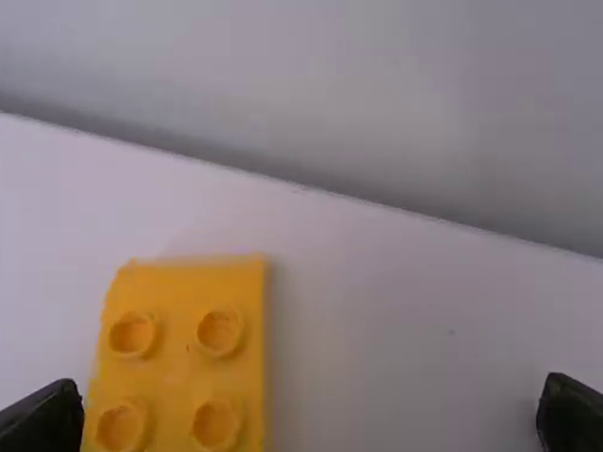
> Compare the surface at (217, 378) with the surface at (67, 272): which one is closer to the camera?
surface at (217, 378)
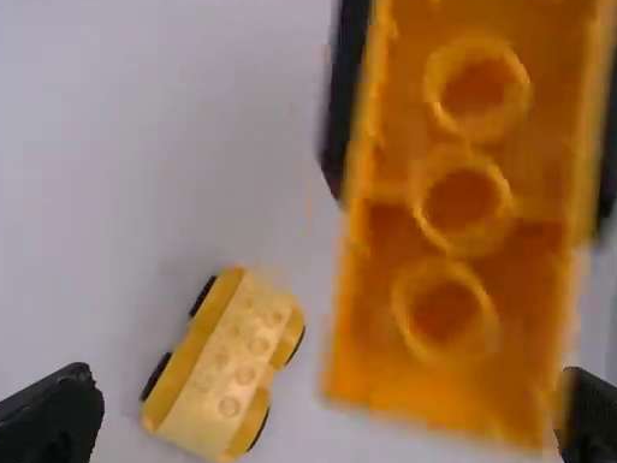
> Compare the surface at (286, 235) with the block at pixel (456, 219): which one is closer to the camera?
block at pixel (456, 219)
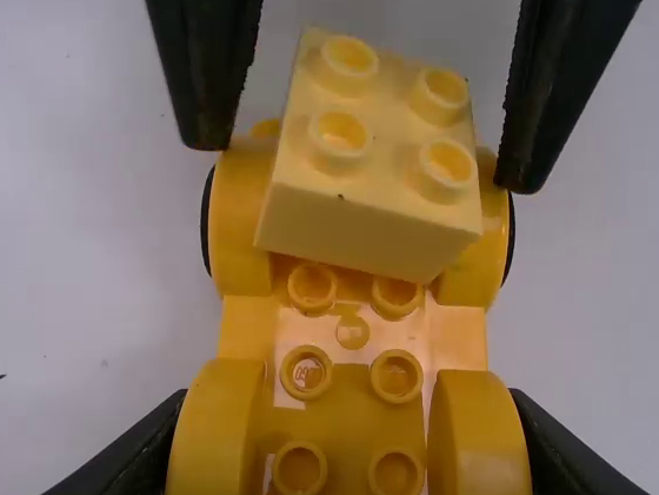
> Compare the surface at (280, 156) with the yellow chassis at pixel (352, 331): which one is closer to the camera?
surface at (280, 156)
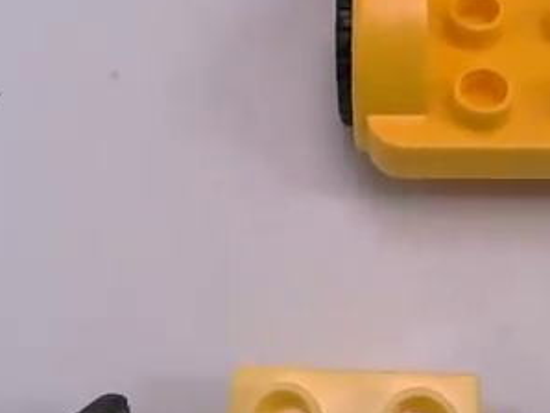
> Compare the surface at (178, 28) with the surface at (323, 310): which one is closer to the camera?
surface at (323, 310)
